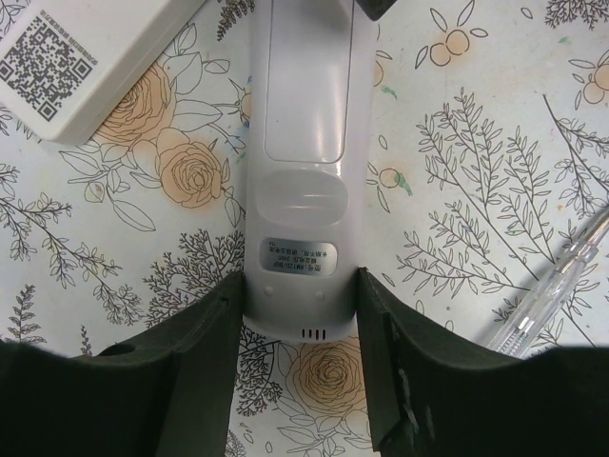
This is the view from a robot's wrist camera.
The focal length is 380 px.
**Question:** The spot at (400, 283) closer than the white remote control at (303, 143)? Return a boolean.
**Answer:** false

**Question:** Kindly provide the distance between the spot at (400, 283) and the white remote control at (303, 143). (in cm)
**Answer:** It comes to 7.3cm.

**Question:** depth of the spot at (29, 93)
(in cm)
**Answer:** Maybe 13.0cm.

**Question:** How far away from the viewer does the spot at (171, 125) sit in cm?
**Answer:** It's 15.1cm away.

